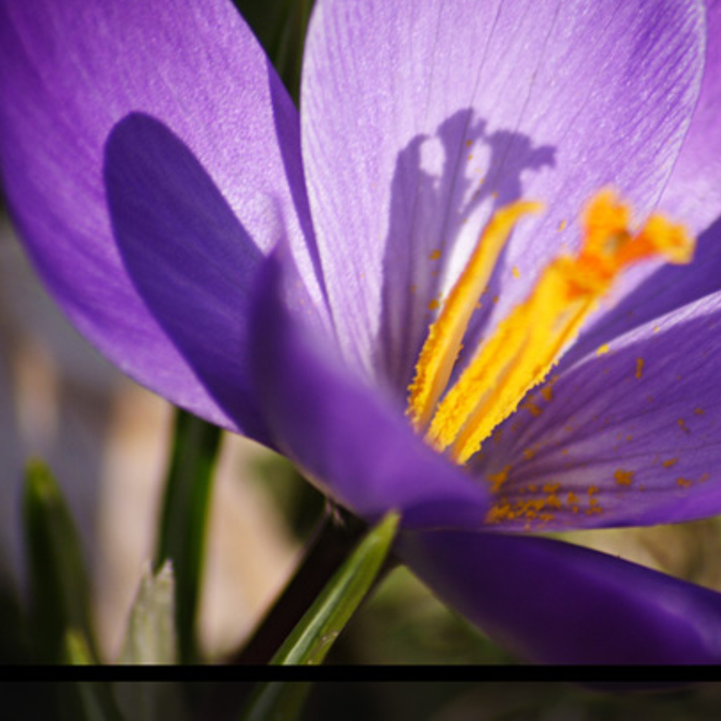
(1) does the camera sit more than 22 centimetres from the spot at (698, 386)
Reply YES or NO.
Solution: NO
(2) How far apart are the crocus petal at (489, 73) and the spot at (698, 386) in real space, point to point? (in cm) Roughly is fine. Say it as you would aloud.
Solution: two centimetres
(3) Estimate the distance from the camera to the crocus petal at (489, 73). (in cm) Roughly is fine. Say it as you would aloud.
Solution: twelve centimetres
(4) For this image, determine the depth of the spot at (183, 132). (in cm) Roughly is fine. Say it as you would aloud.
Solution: eleven centimetres
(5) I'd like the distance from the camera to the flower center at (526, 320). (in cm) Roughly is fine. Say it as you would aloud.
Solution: twelve centimetres
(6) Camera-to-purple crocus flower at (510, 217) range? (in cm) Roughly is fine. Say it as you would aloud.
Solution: twelve centimetres
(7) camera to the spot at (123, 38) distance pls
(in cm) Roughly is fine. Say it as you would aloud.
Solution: eleven centimetres
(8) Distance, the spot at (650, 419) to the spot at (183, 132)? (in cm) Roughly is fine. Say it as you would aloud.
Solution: three centimetres
